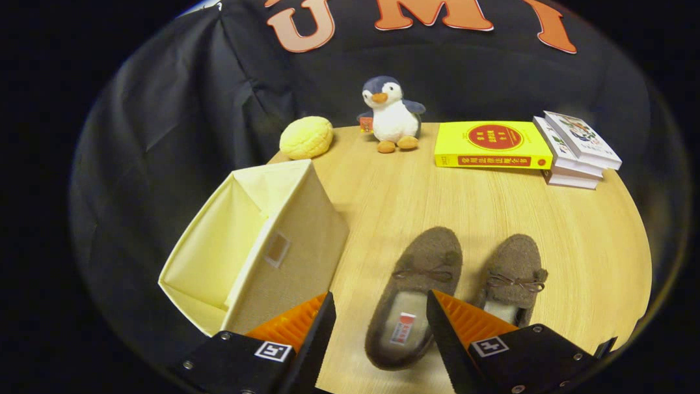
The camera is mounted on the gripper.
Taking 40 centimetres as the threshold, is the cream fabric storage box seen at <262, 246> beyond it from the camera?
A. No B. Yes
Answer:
A. No
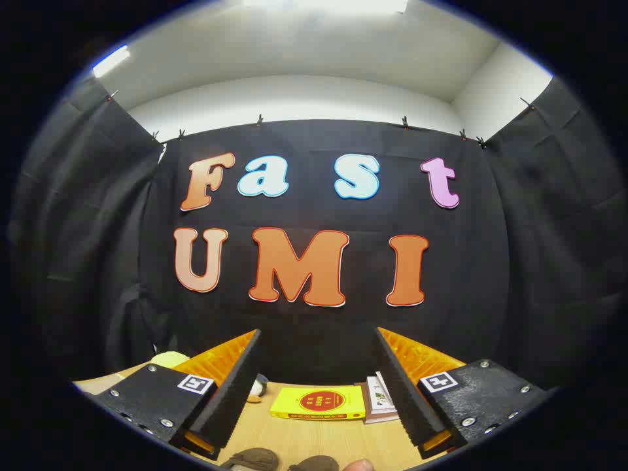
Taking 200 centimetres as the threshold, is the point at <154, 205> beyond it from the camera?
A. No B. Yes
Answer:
A. No
